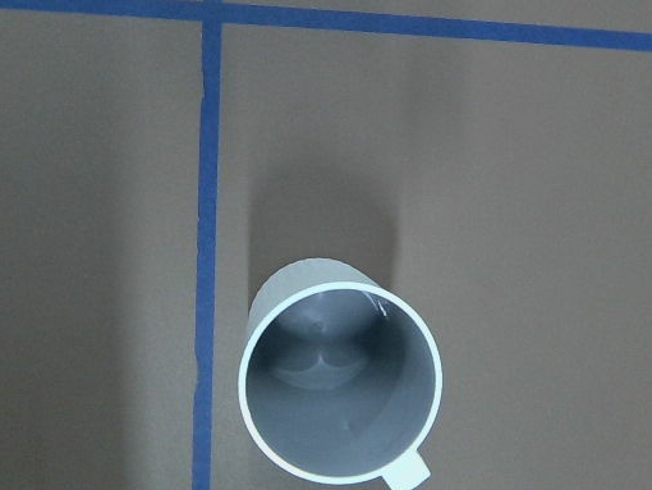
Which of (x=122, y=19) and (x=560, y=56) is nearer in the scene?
(x=122, y=19)

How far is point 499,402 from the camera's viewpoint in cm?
35.1

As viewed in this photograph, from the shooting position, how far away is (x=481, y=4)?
322 mm

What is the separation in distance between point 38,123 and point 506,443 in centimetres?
31.6

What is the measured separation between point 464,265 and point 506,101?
0.095 m

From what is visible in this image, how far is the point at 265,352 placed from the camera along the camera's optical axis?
1.073ft

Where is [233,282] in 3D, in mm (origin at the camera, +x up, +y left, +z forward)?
(-20, 51, 323)

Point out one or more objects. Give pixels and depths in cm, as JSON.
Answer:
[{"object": "cup", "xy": [340, 388], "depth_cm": 32.4}]

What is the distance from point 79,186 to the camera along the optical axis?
0.307 metres

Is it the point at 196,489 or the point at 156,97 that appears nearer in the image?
the point at 156,97

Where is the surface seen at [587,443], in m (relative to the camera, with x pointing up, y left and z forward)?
(-0.120, -0.158, 0.361)

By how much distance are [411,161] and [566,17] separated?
0.392 feet

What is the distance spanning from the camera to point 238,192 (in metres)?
0.318

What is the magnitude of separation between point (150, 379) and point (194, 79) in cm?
16.3

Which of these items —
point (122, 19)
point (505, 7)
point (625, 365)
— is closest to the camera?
point (122, 19)

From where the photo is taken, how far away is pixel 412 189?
0.330m

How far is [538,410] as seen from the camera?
1.163 ft

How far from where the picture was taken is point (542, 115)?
334mm
